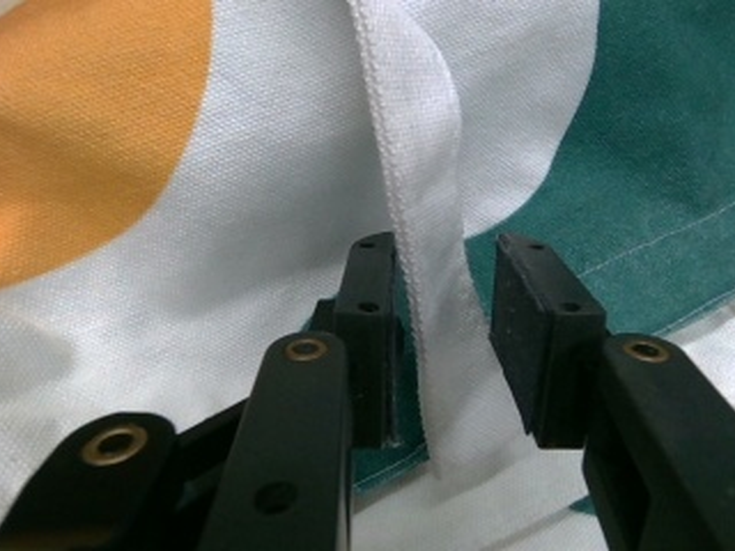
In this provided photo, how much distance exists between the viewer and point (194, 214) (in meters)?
0.12

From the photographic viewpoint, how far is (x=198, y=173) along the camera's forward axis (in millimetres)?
120

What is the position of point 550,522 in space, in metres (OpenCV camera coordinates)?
(0.040, 0.055, 0.107)

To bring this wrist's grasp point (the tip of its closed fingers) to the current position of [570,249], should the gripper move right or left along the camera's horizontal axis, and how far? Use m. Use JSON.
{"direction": "right", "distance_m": 0.040}

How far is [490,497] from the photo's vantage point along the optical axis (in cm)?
11.1

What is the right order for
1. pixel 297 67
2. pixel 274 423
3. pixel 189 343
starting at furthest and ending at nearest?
1. pixel 189 343
2. pixel 297 67
3. pixel 274 423

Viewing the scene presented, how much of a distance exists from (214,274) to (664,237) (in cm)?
13.5

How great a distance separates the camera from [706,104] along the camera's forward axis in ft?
0.49

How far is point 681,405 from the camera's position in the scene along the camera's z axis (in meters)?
0.06

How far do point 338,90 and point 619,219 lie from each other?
0.311 feet

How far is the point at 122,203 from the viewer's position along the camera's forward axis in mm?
122

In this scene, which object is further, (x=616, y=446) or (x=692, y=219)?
(x=692, y=219)

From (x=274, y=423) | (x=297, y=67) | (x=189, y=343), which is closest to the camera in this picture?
(x=274, y=423)

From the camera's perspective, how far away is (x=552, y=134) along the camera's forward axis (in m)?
0.15

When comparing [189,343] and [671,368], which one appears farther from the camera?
[189,343]

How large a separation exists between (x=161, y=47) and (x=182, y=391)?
0.08 m

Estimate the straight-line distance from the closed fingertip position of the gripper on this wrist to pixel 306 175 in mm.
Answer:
47

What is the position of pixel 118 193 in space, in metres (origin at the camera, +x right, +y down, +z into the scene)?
(-0.057, -0.019, 0.120)

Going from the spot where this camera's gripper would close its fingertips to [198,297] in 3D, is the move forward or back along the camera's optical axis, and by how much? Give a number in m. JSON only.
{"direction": "forward", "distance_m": 0.028}

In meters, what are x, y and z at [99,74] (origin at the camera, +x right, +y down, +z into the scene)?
(-0.057, -0.043, 0.112)

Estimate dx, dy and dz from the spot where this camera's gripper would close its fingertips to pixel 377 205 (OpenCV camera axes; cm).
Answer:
(-1.7, -2.1, 2.9)

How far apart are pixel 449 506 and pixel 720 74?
0.15m

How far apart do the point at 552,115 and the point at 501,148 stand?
18 millimetres

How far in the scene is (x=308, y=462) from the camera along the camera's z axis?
54 millimetres

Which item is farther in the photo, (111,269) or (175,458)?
(111,269)

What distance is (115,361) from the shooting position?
0.12 metres
